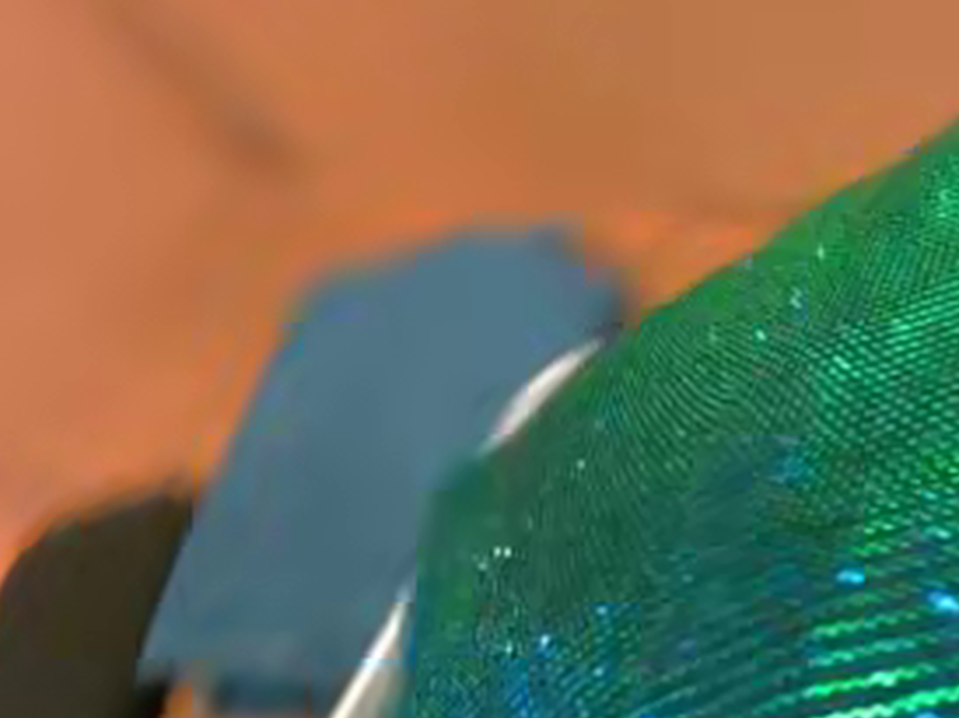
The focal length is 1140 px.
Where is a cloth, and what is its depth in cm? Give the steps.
Pixel: (425, 330)
Endpoints: (190, 674), (523, 233)
Apparent span = √((523 - 190)² + (674 - 233)²) = 553 px
True span ≈ 31.5 cm
Distance = focal length × true span / apparent span = 1140 × 31.5 / 553 = 64.9 cm
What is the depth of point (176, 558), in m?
0.640
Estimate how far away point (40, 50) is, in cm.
86.9
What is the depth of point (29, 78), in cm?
87.2
